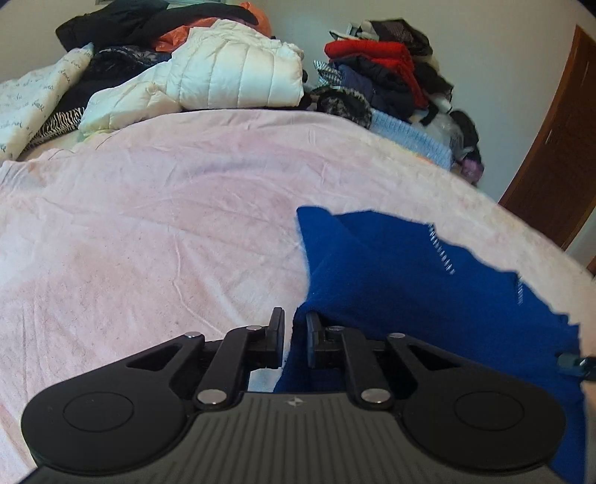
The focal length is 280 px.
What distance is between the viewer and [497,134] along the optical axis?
5.240 feet

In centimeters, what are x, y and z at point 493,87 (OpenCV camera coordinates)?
(146.8, -119.0, 141.5)

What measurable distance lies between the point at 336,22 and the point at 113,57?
203.3 cm

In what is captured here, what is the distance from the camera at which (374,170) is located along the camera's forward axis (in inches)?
15.71

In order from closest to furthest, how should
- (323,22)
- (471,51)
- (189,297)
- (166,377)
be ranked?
(166,377) < (189,297) < (471,51) < (323,22)

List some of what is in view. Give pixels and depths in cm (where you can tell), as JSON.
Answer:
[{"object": "pink bedspread", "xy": [148, 208], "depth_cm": 22.0}, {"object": "blue sweater", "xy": [409, 282]}]

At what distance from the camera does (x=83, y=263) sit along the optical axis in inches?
6.41

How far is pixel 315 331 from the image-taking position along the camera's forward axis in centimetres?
10.7

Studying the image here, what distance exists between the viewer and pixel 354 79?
126.7cm

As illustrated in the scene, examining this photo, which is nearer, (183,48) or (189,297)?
(189,297)

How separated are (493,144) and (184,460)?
7.862ft

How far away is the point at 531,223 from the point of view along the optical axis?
5.686ft

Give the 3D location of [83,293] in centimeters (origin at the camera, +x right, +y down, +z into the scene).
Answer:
(-14.2, 3.0, 14.8)

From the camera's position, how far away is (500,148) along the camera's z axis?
5.388 feet

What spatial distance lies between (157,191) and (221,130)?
6.64 inches

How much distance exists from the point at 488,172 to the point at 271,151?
7.175 ft

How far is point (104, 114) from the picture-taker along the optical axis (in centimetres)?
34.0

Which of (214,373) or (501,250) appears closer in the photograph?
(214,373)
